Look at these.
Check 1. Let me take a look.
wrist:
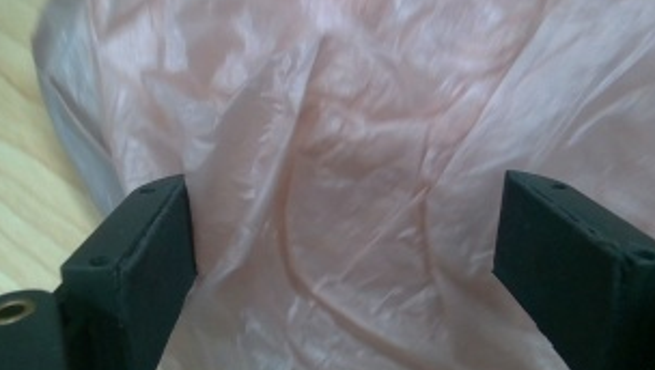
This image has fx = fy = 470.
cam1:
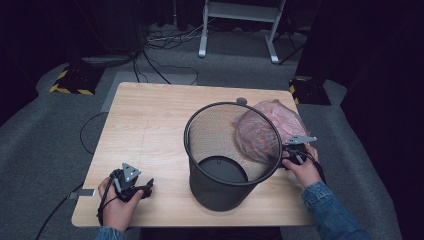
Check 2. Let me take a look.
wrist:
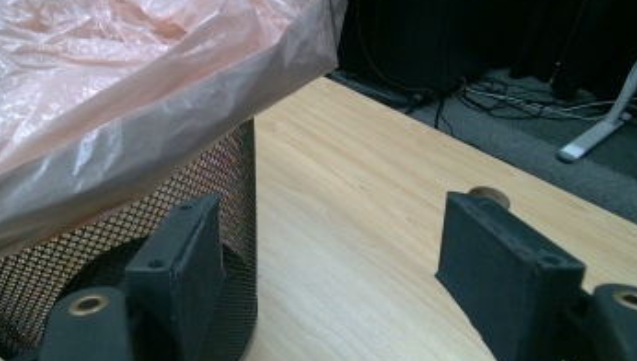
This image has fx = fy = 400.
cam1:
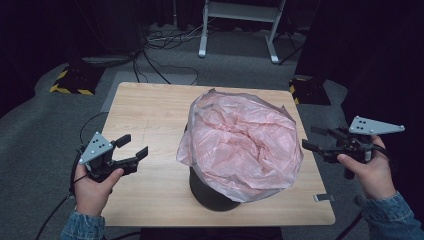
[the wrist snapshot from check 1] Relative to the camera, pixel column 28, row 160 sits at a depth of 140 mm.
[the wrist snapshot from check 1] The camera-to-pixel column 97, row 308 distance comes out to 63 mm.
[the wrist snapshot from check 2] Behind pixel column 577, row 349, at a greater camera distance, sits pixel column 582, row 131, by 1748 mm.
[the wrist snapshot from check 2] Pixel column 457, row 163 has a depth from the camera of 560 mm.
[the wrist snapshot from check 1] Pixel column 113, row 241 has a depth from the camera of 70 mm.
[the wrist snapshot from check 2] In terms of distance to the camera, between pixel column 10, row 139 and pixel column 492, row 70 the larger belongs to pixel column 492, row 70.
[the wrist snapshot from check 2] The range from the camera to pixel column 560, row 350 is 72 mm.
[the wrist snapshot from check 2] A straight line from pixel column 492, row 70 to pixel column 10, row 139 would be 2372 mm long.
